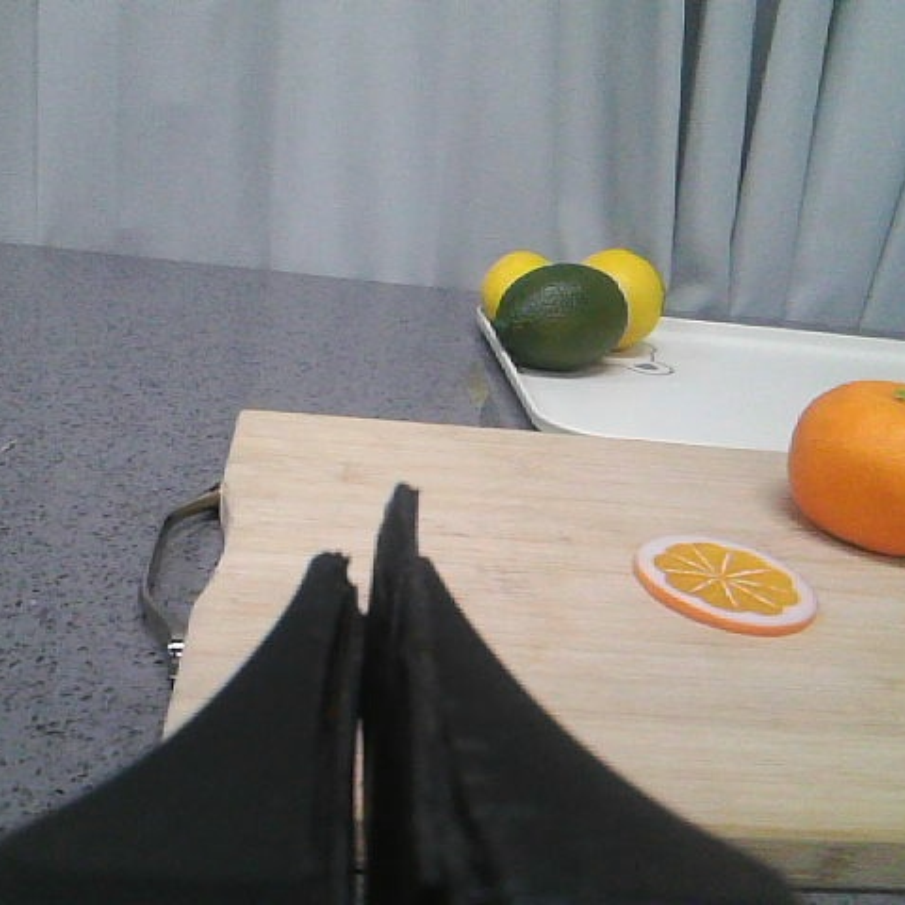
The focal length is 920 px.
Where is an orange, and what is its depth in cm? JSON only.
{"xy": [883, 451], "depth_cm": 33.6}
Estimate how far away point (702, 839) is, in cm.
6.3
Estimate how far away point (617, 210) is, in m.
0.771
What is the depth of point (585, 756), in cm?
7.4
